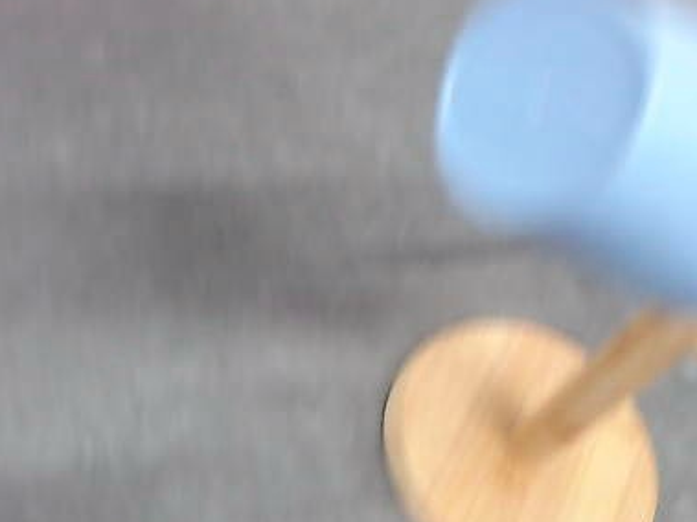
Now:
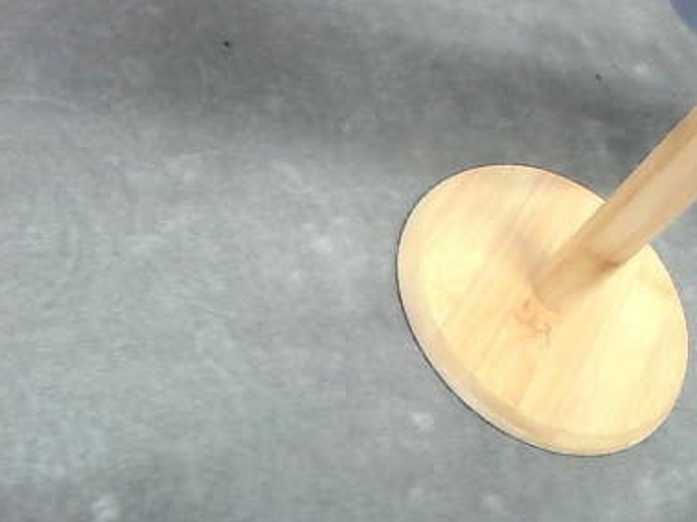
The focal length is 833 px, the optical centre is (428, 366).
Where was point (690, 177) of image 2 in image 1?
[634, 372]
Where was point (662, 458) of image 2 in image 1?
out of view
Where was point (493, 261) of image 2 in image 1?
[470, 424]
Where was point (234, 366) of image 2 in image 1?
out of view
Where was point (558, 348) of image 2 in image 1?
[532, 504]
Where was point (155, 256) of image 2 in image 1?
[163, 455]
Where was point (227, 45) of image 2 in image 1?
[221, 238]
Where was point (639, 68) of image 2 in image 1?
hidden
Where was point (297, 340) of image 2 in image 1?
[293, 521]
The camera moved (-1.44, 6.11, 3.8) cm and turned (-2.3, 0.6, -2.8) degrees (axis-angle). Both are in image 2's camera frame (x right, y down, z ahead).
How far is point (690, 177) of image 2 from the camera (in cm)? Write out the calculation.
In image 1: (634, 372)
Lens distortion: small
Corrected for the turn = (634, 372) rotated by (2.3, -0.6, 2.8) degrees = (625, 348)
Disparity in y = 348 - 177 = 171 px
Pixels from centre = 348 - 366 = -18 px
Depth = (focal length * move down - pixels from centre * move ahead) / disparity = (833 * 6.11 - (-18) * 3.8) / 171 = (5089.63 - (-68.4)) / 171 = 5158.03 / 171 = 30.2 cm
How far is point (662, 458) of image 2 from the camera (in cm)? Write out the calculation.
In image 1: out of view, so can't triangulate
Estimated depth ~ 38.6 cm
